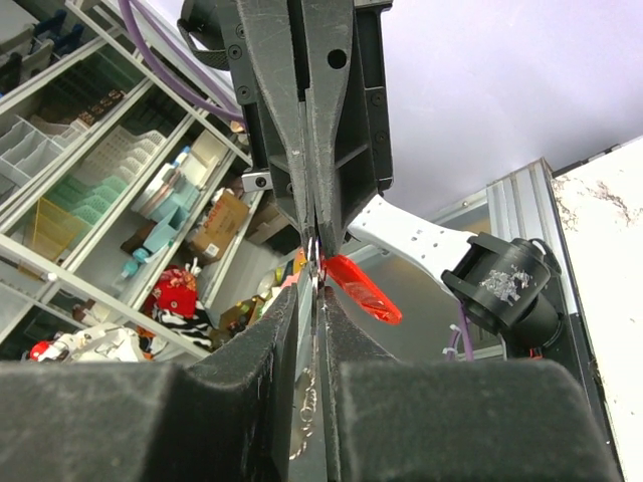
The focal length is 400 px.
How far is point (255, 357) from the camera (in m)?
0.082
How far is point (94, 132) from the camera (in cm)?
197.4
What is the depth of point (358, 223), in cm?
51.8
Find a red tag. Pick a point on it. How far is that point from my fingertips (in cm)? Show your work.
Where the fingertips would meet: at (308, 295), depth ≈ 14.9 cm
Red tag: at (343, 270), depth ≈ 13.2 cm
Ahead = object depth − fingertip depth = 13.2 − 14.9 = -1.7 cm
Right of the fingertips ≈ 1.2 cm
Down from the fingertips ≈ -1.0 cm
Distance = √(ahead² + right² + down²) = √((-1.7)² + 1.2² + (-1.0)²) = 2.3 cm
